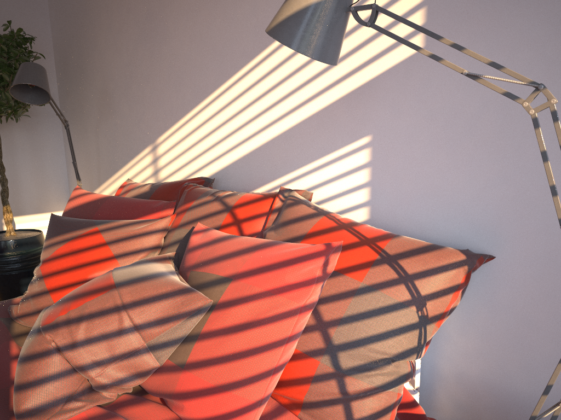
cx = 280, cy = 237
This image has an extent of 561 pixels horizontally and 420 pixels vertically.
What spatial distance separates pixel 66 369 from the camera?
4.30 feet

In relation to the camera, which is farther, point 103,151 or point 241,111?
point 103,151

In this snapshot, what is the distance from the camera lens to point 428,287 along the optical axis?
1371 millimetres

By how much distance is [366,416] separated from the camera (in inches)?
51.3

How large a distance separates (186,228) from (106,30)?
1835 millimetres

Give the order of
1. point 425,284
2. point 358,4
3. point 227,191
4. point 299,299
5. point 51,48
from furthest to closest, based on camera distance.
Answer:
point 51,48 → point 227,191 → point 358,4 → point 425,284 → point 299,299

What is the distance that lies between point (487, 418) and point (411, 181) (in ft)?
2.64

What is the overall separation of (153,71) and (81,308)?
5.82 feet

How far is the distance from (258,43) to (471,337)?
4.74 feet

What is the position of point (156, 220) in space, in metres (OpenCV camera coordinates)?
(-0.53, -0.07, 2.08)

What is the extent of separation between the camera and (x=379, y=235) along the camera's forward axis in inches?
59.4

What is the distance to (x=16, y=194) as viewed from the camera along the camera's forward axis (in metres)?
3.77

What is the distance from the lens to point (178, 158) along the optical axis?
106 inches

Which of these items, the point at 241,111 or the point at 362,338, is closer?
the point at 362,338

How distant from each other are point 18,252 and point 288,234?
8.15ft

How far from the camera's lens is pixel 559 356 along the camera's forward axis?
4.49 ft

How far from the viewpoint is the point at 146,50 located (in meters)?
2.76

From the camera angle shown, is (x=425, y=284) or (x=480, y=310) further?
(x=480, y=310)

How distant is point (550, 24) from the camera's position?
1251mm

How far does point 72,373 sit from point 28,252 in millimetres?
2366

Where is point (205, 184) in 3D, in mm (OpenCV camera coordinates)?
(-361, -254, 2342)

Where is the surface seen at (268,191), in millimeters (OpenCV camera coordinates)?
(-53, -202, 2174)

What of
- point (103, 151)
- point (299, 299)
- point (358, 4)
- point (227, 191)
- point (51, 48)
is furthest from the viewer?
point (51, 48)
